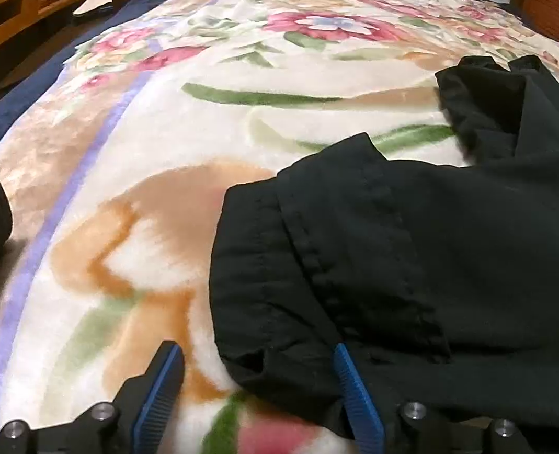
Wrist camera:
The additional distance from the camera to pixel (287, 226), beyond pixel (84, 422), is six centimetres.
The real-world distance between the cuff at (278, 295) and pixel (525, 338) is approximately ten centimetres.
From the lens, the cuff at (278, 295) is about eleven centimetres away.
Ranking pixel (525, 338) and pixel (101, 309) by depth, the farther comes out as pixel (101, 309).
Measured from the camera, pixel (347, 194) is eleven centimetres away.
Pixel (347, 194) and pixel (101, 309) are eleven centimetres apart.
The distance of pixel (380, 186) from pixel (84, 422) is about twelve centimetres.
